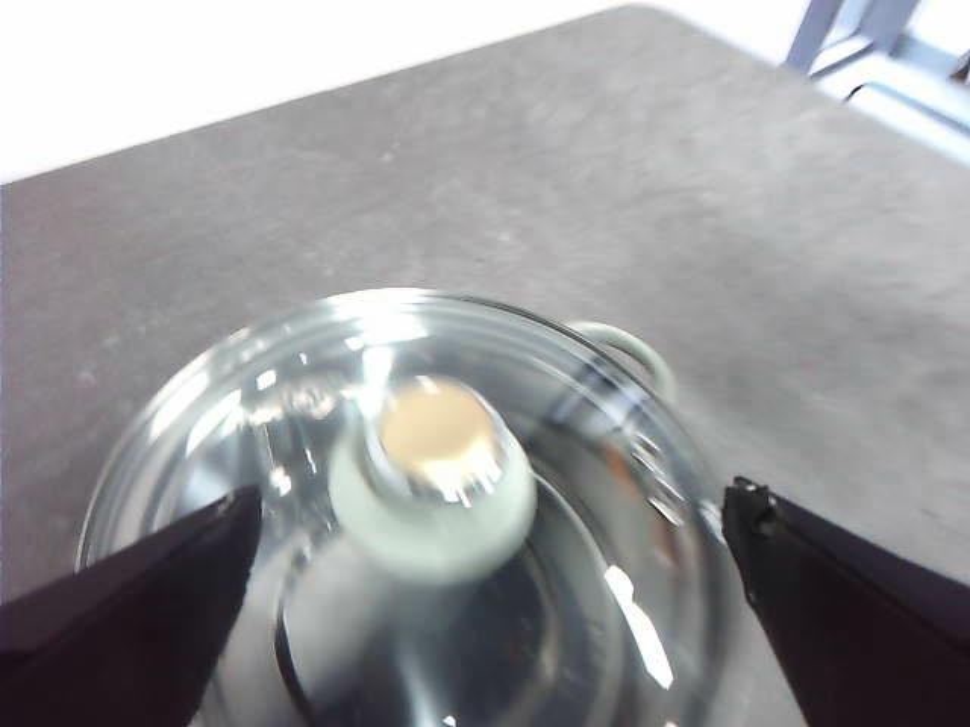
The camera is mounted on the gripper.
A shout from the camera bounces off each object. Which of the knob at 435,482 or the lid at 500,608 sends its echo back slower?
The lid
Suppose a lens blur is added that grows stronger with distance from the camera. Which of the knob at 435,482 or the lid at 500,608 would be less blurred?
The knob
